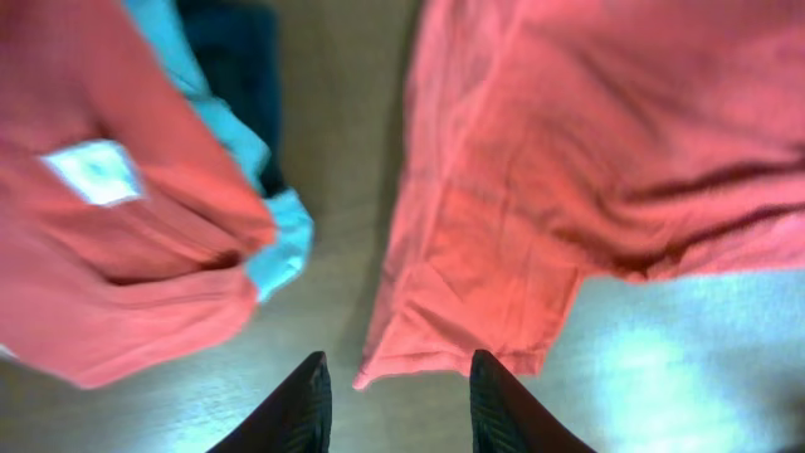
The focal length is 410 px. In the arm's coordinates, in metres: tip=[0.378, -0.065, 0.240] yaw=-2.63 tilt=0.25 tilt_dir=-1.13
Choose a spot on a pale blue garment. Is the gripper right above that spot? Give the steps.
Pale blue garment: pixel (274, 266)
Going straight down, the gripper lands at: (397, 206)
Error right in the image ≈ -0.094 m
Error up in the image ≈ -0.040 m
Image right, in the arm's axes = (cos(yaw), sin(yaw)) = (cos(-2.63), sin(-2.63)) = (-0.872, -0.490)
Image up, in the arm's axes = (-sin(yaw), cos(yaw)) = (0.490, -0.872)
Move = error right × image right + error up × image up = -0.094 × (-0.872, -0.490) + (-0.040) × (0.490, -0.872) = (0.062, 0.081) m
New position = tip + move = (0.378, -0.065) + (0.062, 0.081) = (0.440, 0.016) m
Length of the move = √(0.062² + 0.081²) = 0.102 m
Lined up (within 0.02 m)? 0.102 ≥ 0.02, so no
